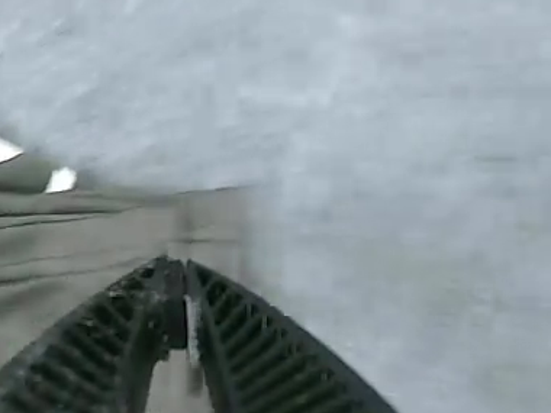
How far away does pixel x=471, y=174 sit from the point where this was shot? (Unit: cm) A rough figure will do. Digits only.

26

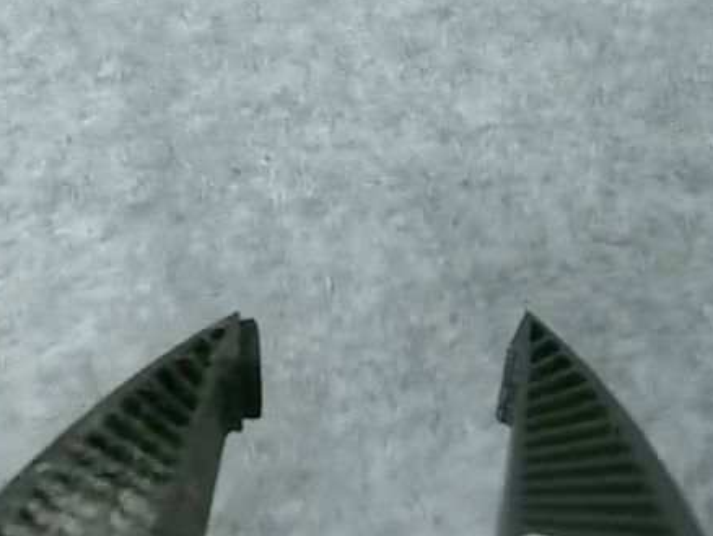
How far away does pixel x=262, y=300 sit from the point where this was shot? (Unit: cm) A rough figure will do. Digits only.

23

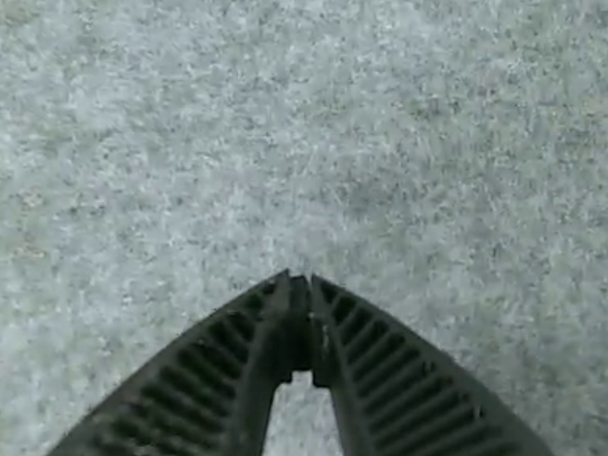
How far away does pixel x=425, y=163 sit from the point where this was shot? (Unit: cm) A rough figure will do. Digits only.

18

